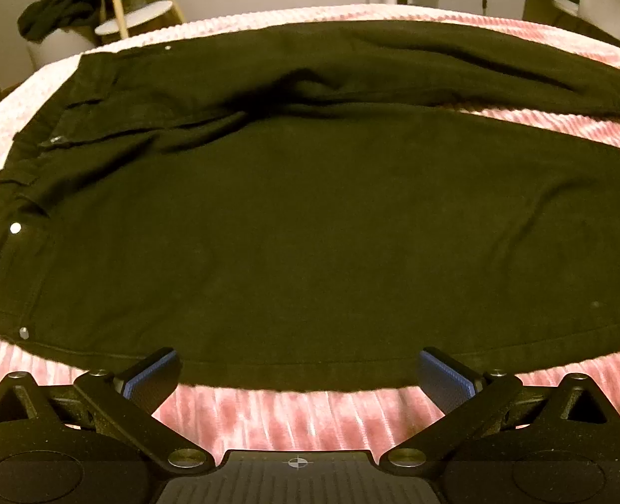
Which of the pink ribbed bedspread at [295, 423] or the spot at pixel [569, 63] is the shorter distance from the camera?
(a) the spot at pixel [569, 63]
(b) the pink ribbed bedspread at [295, 423]
Answer: b
the depth at the spot at pixel [174, 324]?
(a) 40.9 centimetres
(b) 28.4 centimetres
(c) 19.7 centimetres
(d) 59.0 centimetres
Answer: c
camera distance: the spot at pixel [389, 5] less than the spot at pixel [442, 115]?
(a) No
(b) Yes
Answer: a
Please tell me the depth of the spot at pixel [411, 414] as seen from the camera.
(a) 9.5 centimetres
(b) 54.7 centimetres
(c) 30.5 centimetres
(d) 17.0 centimetres
Answer: d
If you measured straight from the pink ribbed bedspread at [295, 423] to the spot at pixel [411, 414] with a ruler, what would you get?
(a) 3.4 centimetres
(b) 5.8 centimetres
(c) 1.9 centimetres
Answer: b
